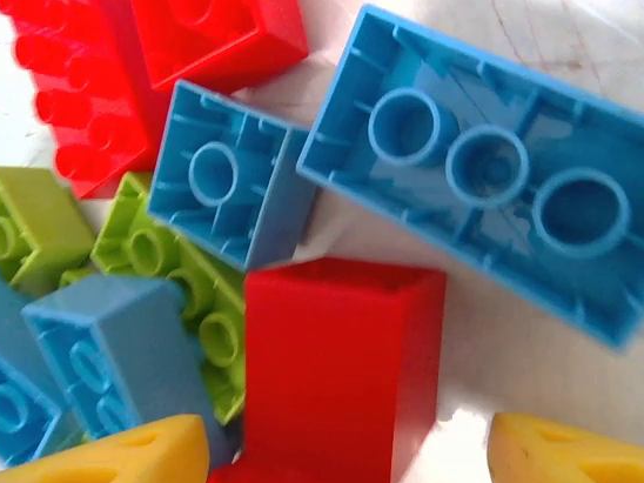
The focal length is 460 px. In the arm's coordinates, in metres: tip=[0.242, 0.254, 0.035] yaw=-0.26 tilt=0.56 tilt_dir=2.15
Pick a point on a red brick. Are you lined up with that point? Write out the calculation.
Red brick: pixel (339, 374)
Where the gripper would land: (346, 437)
Error right in the image ~ 0.003 m
Error up in the image ~ 0.016 m
Image right, in the arm's axes = (cos(yaw), sin(yaw)) = (cos(-0.26), sin(-0.26)) = (0.966, -0.257)
Image up, in the arm's axes = (-sin(yaw), cos(yaw)) = (0.257, 0.966)
Move = error right * image right + error up * image up = 0.003 * (0.966, -0.257) + 0.016 * (0.257, 0.966) = (0.007, 0.015) m
Goal = tip + move = (0.242, 0.254) + (0.007, 0.015) = (0.249, 0.269) m
Distance to move = sqrt(0.007**2 + 0.015**2) = 0.017 m
Lined up (within 0.02 m)? 0.017 < 0.02, so yes
